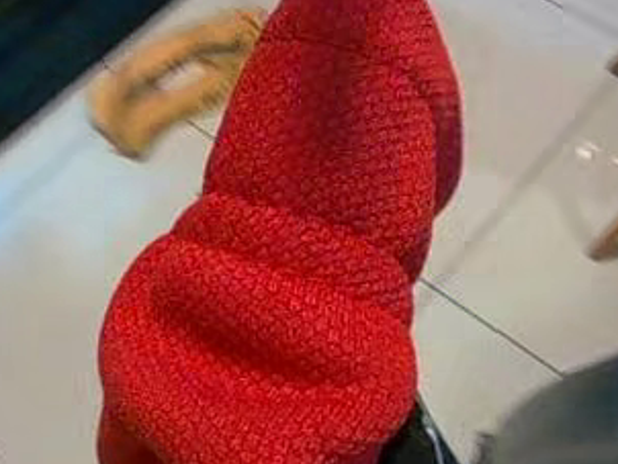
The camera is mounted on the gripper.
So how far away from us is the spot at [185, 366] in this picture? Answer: 8.1 centimetres
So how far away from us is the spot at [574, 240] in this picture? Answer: 117.3 centimetres
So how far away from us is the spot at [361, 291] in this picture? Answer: 8.5 centimetres
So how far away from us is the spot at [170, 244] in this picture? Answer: 9.1 centimetres
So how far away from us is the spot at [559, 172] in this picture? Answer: 123.7 centimetres
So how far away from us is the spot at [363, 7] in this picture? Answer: 9.4 centimetres
